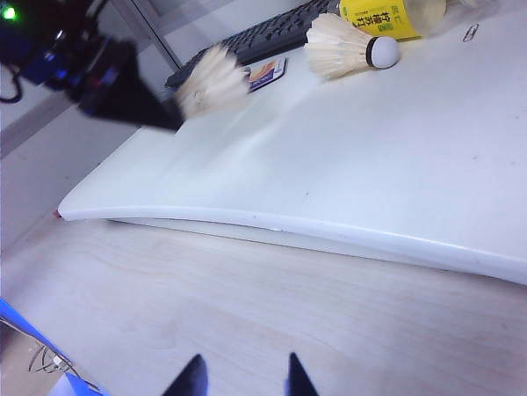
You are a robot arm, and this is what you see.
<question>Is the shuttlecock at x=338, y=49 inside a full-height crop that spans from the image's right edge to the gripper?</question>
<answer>Yes.</answer>
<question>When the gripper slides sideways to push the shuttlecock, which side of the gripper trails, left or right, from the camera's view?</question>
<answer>Left.</answer>
